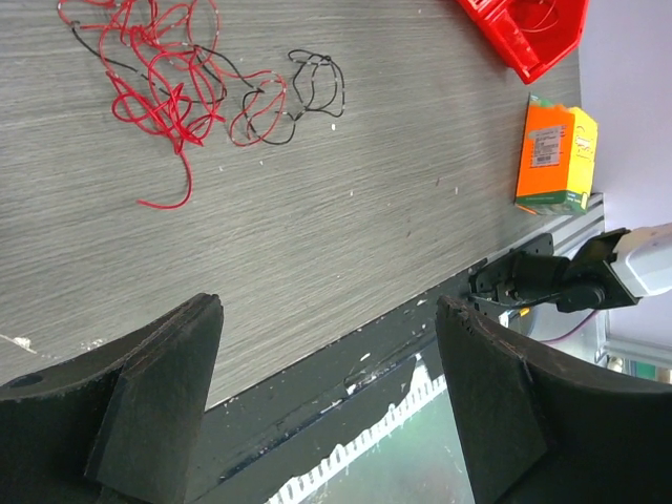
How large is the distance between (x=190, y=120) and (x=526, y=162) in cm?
44.5

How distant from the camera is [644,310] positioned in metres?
0.738

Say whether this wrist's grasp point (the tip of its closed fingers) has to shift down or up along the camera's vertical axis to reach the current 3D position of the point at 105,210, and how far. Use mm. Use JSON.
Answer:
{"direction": "up", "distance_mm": 46}

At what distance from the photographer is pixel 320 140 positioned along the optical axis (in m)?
0.360

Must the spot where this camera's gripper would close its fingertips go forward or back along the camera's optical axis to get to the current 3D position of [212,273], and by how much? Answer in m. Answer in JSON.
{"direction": "forward", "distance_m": 0.161}

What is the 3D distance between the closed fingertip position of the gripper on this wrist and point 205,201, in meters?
0.188

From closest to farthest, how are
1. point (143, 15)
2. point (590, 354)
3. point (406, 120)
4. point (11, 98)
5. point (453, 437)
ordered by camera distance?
1. point (11, 98)
2. point (143, 15)
3. point (406, 120)
4. point (453, 437)
5. point (590, 354)

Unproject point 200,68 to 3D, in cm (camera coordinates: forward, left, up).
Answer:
(29.2, 9.8, 13.2)

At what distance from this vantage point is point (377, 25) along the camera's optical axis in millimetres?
390

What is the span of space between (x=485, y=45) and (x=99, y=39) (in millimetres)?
425

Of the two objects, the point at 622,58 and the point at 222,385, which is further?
the point at 622,58

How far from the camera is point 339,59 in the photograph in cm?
36.7

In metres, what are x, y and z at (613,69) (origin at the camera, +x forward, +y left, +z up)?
(0.658, -0.446, 0.298)

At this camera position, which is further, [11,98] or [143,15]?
[143,15]

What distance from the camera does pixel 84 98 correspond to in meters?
0.252

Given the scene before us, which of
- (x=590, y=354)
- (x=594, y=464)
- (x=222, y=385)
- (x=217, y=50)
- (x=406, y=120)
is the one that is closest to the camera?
(x=594, y=464)

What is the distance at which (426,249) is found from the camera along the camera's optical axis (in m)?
0.456

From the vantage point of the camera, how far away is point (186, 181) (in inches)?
11.53

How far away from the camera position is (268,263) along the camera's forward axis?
338mm

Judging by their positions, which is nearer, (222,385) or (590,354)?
(222,385)

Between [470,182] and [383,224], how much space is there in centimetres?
15.3

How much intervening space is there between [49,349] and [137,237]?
85 millimetres

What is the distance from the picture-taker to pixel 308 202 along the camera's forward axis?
35.7 cm

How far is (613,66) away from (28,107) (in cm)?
78.3

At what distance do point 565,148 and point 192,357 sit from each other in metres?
0.538

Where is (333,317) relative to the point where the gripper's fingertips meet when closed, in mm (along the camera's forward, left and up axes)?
(234, 0, -41)

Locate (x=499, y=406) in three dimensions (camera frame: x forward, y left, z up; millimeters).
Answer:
(93, -37, -35)
